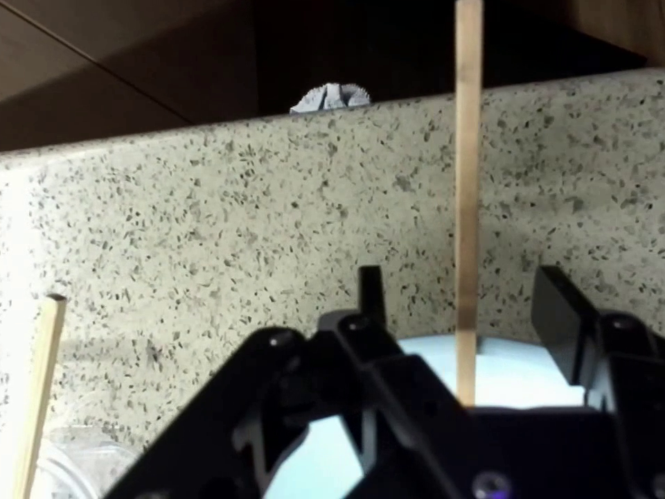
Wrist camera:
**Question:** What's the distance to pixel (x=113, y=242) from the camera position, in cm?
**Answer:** About 28.9 cm

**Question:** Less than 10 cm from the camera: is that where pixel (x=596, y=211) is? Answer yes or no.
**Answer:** No

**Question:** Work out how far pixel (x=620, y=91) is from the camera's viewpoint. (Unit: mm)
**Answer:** About 231 mm

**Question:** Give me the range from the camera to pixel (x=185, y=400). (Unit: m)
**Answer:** About 0.271 m

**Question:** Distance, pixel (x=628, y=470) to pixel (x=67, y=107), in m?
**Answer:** About 0.595 m

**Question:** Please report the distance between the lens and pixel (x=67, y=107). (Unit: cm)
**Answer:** About 54.4 cm

